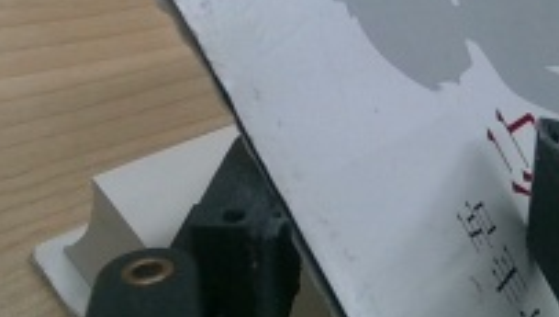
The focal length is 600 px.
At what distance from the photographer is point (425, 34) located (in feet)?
0.34

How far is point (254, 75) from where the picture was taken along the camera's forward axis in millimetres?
79

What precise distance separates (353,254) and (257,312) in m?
0.01

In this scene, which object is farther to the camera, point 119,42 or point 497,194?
point 119,42

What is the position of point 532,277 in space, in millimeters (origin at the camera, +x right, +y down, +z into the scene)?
(42, 20, 95)

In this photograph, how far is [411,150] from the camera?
0.09 meters

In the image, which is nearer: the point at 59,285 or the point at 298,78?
the point at 298,78

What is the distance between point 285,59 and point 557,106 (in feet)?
0.26

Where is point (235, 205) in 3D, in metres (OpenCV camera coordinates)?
(-0.005, 0.006, 0.076)

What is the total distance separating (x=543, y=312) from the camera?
0.305ft

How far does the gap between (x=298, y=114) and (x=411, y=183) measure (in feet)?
0.07

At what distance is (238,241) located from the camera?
0.235ft

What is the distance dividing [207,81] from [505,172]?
13.1cm

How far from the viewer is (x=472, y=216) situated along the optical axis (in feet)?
0.30

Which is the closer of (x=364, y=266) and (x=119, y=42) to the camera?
(x=364, y=266)

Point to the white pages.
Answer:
(141, 205)

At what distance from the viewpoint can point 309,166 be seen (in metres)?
0.08

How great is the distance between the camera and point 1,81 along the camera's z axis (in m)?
0.18
